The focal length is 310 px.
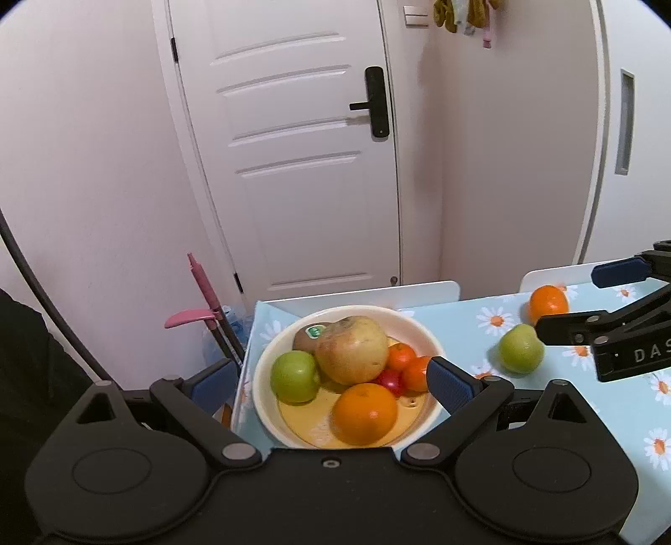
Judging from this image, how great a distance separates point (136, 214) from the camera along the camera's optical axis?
30.54 inches

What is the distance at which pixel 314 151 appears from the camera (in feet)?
3.62

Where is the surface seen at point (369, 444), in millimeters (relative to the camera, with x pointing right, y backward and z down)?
(33, -257, 140)

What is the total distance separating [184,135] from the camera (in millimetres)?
1014

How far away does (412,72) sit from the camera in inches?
35.85

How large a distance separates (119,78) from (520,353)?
1.14 m

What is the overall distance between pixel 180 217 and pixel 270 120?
19.35 inches

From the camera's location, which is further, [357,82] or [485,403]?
[357,82]

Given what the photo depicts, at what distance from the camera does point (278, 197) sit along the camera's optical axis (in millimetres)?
1208

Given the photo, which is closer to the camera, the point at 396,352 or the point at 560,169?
the point at 396,352

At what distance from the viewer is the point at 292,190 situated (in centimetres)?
119.4

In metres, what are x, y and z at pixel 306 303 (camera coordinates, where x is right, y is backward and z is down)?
(-0.033, -0.409, 0.018)

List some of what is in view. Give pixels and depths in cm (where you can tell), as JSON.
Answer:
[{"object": "white door", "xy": [294, 147], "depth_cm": 109.1}, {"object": "green apple", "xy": [294, 376], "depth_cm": 29.2}, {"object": "large pale apple", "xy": [351, 350], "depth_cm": 27.7}, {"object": "orange", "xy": [547, 304], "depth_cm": 32.8}, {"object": "kiwi", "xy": [308, 333]}, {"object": "cream bowl", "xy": [269, 365]}]

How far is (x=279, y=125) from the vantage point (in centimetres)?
103.9

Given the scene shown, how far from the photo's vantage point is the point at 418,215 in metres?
1.27

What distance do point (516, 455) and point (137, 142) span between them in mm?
1078

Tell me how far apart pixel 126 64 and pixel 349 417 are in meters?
1.11

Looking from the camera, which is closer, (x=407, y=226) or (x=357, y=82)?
(x=357, y=82)
